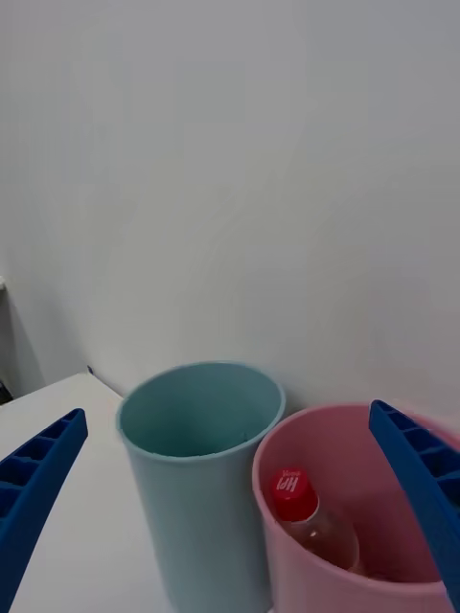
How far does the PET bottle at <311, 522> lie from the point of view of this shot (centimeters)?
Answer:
About 27.7 centimetres
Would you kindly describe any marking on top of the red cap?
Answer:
The red cap has white lettering printed on its top.
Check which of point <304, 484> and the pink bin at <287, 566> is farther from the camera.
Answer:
Point <304, 484>
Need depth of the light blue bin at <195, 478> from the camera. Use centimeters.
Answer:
About 30.3 centimetres
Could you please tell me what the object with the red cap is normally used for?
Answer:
Holding a drink
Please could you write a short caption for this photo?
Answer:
Two pastel bins, one blue and one pink, stand side by side against a plain wall, with a bottle inside the pink one.
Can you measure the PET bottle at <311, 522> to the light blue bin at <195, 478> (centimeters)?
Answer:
About 9.4 centimetres
